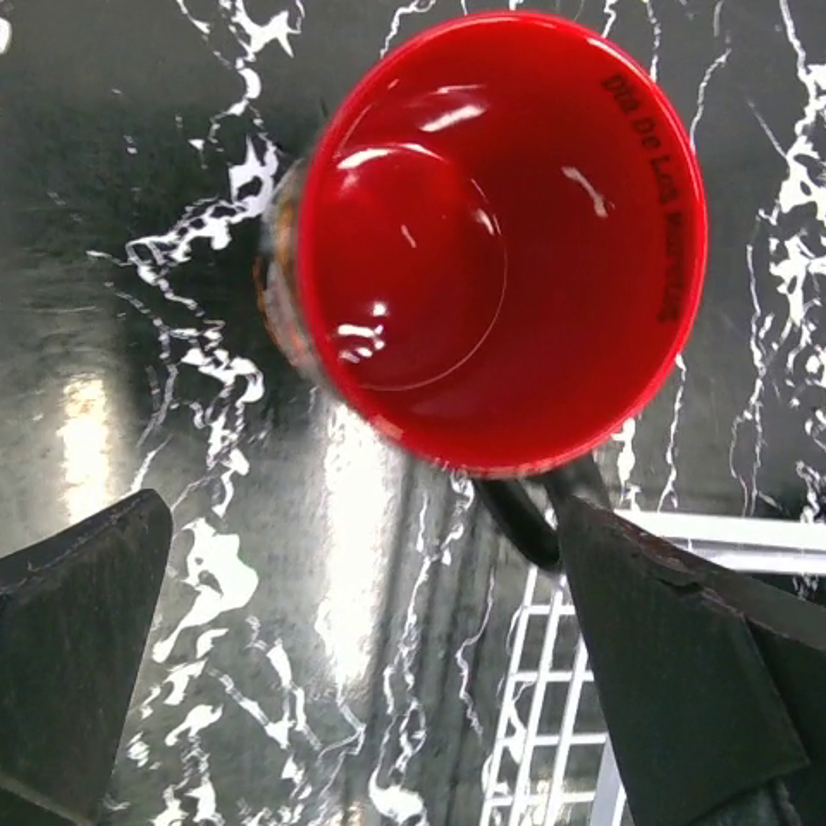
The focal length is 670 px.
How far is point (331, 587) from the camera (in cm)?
27.6
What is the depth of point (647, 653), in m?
0.104
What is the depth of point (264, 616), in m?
0.271
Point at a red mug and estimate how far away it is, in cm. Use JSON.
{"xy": [482, 265], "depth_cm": 25.6}
